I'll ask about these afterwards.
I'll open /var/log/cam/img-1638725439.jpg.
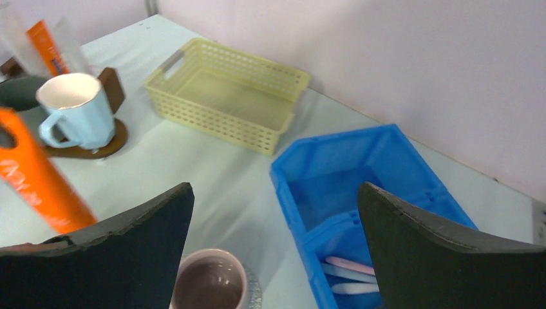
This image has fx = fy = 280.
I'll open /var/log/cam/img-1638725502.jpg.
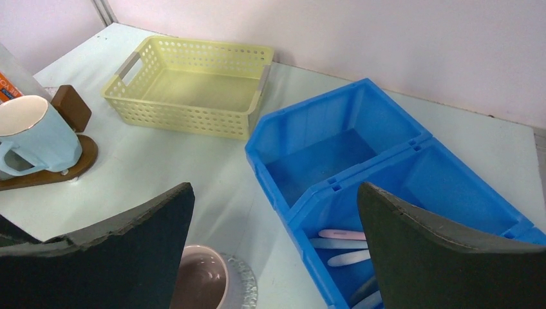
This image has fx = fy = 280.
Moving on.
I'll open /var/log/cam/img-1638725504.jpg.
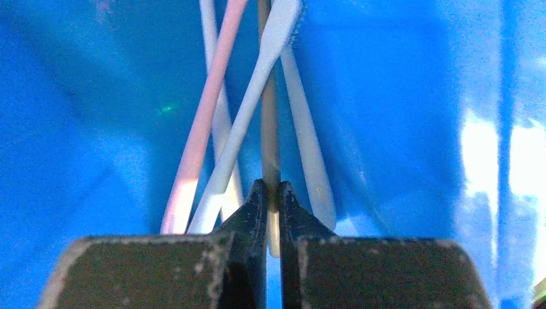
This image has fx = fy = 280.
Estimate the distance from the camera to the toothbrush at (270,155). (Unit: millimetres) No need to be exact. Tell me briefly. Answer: 134 millimeters or so.
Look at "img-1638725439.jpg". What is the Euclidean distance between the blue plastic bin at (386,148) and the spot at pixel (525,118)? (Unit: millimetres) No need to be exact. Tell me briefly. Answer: I'd say 277 millimeters.
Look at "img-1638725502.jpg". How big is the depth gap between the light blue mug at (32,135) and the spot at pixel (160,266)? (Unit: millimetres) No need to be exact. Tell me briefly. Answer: That's about 285 millimeters.
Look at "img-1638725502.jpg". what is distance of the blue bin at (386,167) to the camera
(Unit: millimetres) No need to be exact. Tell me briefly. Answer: The depth is 361 millimeters.
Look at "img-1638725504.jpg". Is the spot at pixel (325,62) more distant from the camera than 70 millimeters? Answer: Yep.
